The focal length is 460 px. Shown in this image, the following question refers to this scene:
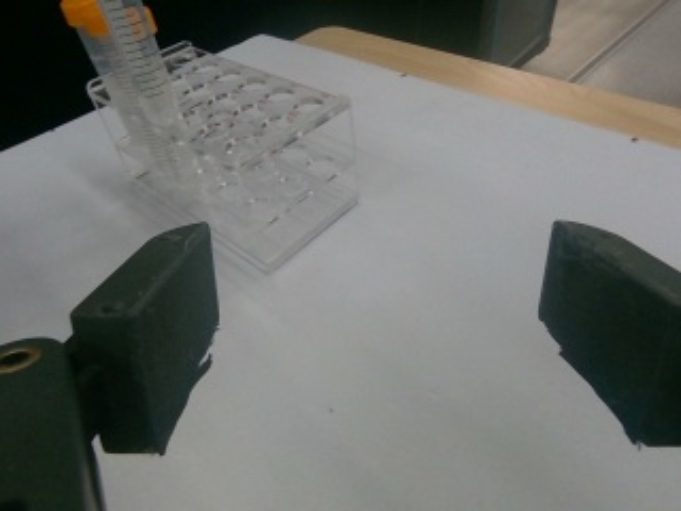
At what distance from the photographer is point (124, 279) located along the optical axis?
3.06 inches

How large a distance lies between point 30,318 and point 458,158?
0.926ft

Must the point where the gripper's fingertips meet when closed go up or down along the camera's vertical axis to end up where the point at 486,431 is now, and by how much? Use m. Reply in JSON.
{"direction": "down", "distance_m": 0.066}

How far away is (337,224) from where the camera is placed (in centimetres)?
28.8

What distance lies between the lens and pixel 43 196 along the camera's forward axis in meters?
0.338

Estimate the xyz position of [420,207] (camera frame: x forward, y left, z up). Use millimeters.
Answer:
(292, -51, 30)

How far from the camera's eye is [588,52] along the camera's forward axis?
6.403 ft

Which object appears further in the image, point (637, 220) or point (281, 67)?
point (281, 67)

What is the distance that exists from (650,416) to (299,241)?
0.219 metres

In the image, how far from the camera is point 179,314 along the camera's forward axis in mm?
83

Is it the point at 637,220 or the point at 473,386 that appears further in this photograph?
the point at 637,220

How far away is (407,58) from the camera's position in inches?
19.46

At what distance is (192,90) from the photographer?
280 mm

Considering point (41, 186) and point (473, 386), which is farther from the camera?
point (41, 186)

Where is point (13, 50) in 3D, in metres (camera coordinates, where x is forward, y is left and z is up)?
(0.552, 0.389, 0.245)

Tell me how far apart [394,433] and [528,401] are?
0.195ft

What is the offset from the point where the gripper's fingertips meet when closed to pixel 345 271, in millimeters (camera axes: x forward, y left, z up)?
(147, 7, -2)

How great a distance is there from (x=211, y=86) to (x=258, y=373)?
0.175 metres

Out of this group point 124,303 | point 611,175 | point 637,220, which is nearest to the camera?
point 124,303

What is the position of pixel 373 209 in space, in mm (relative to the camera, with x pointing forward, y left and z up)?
(294, -21, 29)

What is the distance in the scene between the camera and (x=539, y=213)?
0.911 ft

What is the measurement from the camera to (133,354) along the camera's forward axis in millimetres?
69

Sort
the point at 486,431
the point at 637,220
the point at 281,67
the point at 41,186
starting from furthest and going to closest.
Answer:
the point at 281,67 > the point at 41,186 > the point at 637,220 > the point at 486,431

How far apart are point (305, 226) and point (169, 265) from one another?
20.5 cm

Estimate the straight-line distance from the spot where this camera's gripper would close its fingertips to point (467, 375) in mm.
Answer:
117

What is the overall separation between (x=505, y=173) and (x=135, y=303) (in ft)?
0.930

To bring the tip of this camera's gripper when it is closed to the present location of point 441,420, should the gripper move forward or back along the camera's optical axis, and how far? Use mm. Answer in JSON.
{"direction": "forward", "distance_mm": 82}
